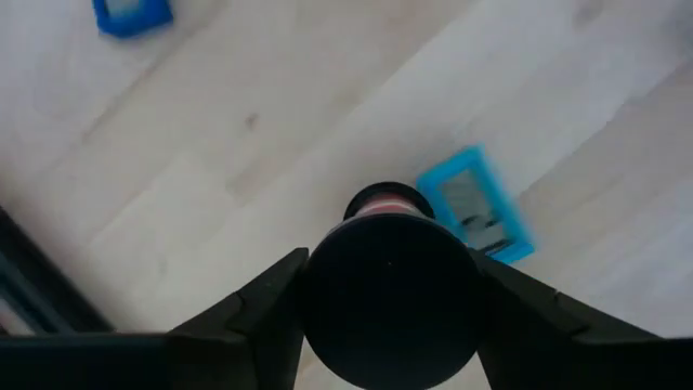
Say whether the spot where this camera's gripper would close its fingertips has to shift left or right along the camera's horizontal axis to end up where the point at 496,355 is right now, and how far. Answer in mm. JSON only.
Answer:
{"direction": "right", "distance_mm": 24}

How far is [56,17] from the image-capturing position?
0.645 feet

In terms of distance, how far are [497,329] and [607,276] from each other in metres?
0.16

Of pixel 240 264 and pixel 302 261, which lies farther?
pixel 240 264

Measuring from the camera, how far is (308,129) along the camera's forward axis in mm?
195

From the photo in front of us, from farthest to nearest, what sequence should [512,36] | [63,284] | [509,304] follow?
1. [63,284]
2. [512,36]
3. [509,304]

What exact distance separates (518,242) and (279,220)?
13.1 centimetres

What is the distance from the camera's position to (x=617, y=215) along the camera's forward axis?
0.19 meters

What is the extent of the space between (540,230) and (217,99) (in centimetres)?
19.4

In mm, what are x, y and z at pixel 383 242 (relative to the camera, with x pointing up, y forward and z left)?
(-10, 79, -8)

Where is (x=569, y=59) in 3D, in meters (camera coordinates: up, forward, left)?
(0.074, 0.185, -0.117)

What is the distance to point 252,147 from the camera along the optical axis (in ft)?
0.65

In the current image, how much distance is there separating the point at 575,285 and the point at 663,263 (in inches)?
1.89

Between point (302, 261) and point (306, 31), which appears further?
point (306, 31)

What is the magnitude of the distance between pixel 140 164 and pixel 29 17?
10.2cm

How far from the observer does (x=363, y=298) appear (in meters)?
0.08

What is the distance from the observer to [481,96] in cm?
18.9

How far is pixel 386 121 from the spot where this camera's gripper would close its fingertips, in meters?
0.10

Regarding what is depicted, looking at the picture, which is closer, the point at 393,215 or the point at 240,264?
the point at 393,215

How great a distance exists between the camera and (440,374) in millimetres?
81

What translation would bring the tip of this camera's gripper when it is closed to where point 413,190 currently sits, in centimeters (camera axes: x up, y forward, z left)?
(2.4, 7.9, -2.4)

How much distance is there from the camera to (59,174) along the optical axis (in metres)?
0.20

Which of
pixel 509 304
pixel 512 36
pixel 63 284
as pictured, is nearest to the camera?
pixel 509 304

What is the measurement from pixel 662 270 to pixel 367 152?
0.572 ft

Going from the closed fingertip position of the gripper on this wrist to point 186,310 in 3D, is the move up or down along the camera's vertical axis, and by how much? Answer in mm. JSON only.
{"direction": "down", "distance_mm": 47}

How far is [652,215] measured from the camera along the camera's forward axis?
0.19m

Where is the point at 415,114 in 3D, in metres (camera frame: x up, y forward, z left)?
(0.046, 0.191, -0.036)
